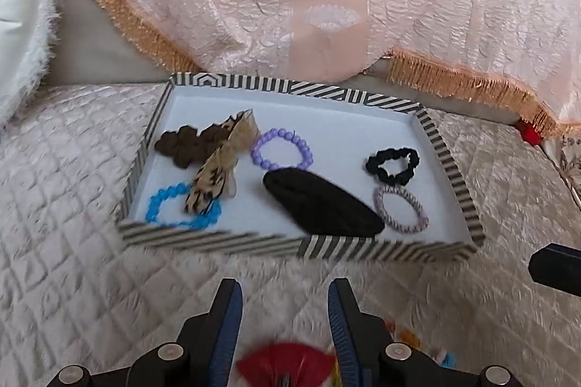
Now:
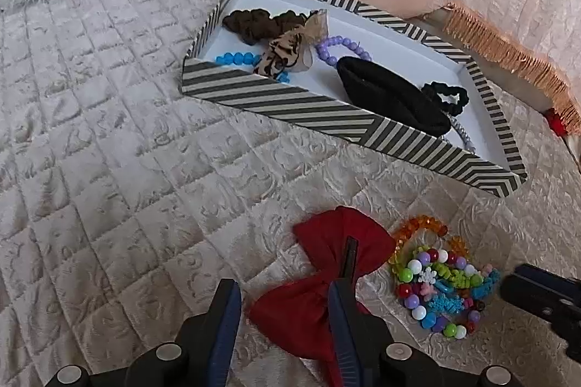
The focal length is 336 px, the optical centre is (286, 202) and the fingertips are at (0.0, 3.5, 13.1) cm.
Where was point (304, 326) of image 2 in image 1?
out of view
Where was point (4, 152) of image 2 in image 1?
out of view
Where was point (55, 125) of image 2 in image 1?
[29, 290]
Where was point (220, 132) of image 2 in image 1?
[164, 281]
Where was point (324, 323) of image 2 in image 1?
out of view
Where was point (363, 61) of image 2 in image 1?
[289, 171]
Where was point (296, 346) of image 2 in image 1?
out of view
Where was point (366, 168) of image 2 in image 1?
[306, 283]
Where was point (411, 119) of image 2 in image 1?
[342, 225]
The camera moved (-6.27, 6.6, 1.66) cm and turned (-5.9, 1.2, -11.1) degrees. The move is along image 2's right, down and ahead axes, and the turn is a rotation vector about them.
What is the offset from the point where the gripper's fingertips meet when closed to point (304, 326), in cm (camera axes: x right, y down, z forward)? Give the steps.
Match in image 1: out of view, so can't triangulate
Depth: about 15.8 cm
Right of the camera: about 0.9 cm
Down from the camera: about 6.2 cm
From the fingertips = (right, down, depth) - fingertips = (0.9, 6.2, 15.8) - (0.0, 3.5, 13.1) = (0.9, 2.7, 2.7) cm
Between the fingers? no
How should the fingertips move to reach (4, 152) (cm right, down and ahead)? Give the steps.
Match in image 1: out of view, so can't triangulate
Depth: about 17.3 cm
Right of the camera: about -20.0 cm
Down from the camera: about -3.6 cm
From the fingertips = (right, down, depth) - fingertips = (-20.0, -3.6, 17.3) - (0.0, 3.5, 13.1) = (-20.0, -7.1, 4.2) cm
Between the fingers? no
